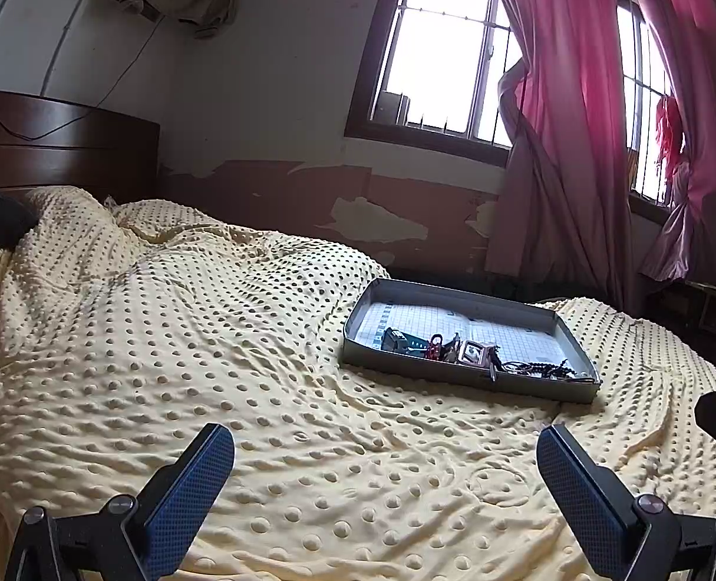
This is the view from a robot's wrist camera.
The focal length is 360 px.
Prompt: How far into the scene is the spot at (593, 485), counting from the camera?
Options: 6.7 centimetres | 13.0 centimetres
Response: 6.7 centimetres

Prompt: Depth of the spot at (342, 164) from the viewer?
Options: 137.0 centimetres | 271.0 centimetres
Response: 137.0 centimetres

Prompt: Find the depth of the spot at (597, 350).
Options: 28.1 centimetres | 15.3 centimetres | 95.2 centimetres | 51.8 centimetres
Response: 51.8 centimetres

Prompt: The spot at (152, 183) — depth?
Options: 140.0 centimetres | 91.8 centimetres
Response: 140.0 centimetres

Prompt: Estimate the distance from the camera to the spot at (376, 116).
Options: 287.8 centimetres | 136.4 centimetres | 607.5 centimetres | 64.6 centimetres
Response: 136.4 centimetres

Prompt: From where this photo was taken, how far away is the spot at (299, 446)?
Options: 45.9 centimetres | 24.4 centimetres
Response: 24.4 centimetres

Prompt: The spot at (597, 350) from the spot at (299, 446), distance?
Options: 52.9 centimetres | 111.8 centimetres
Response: 52.9 centimetres

